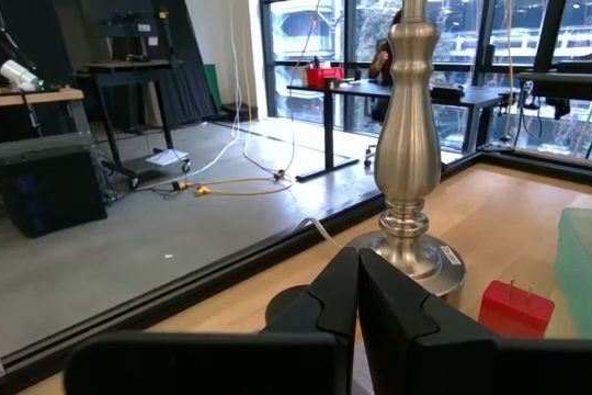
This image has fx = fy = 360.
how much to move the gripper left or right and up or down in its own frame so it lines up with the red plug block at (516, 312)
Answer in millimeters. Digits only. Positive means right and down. 135, 112
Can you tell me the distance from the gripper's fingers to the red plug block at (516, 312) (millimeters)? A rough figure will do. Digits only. 214
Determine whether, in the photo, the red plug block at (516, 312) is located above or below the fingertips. below
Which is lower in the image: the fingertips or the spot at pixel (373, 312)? the spot at pixel (373, 312)
